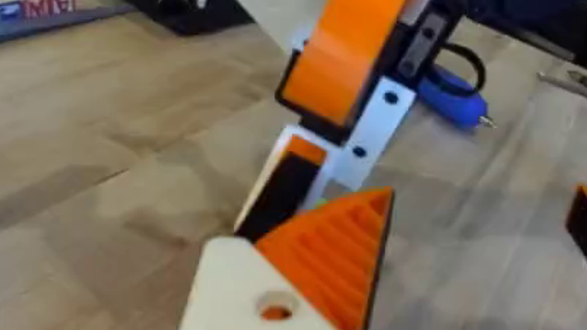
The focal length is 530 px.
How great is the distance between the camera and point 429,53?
0.779 ft

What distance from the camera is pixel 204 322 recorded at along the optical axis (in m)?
0.103

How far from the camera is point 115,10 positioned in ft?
2.099

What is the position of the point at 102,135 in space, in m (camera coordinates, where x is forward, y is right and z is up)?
(0.452, -0.157, 0.024)

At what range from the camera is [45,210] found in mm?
375

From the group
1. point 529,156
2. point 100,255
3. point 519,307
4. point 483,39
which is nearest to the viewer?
point 100,255

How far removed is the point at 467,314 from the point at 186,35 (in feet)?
1.457

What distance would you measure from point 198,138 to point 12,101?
156mm

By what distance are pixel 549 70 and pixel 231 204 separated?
621mm

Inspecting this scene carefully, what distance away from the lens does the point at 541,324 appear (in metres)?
0.374

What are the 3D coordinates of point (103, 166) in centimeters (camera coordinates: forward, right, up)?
(42.2, -14.6, -0.1)

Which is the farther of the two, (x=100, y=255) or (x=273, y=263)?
(x=100, y=255)

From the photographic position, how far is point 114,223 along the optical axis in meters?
0.376

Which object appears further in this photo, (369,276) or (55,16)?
(55,16)

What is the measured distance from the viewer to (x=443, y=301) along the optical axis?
374 mm

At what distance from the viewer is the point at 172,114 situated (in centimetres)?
49.8

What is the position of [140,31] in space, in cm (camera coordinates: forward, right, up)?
(62.0, -17.3, 15.2)

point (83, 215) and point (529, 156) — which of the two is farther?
point (529, 156)

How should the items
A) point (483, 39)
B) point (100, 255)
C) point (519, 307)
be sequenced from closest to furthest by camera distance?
point (100, 255) → point (519, 307) → point (483, 39)

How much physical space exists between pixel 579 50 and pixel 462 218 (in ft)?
4.483

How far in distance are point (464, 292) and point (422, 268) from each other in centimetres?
3.6

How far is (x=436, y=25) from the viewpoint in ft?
0.754

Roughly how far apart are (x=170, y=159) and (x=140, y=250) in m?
0.104
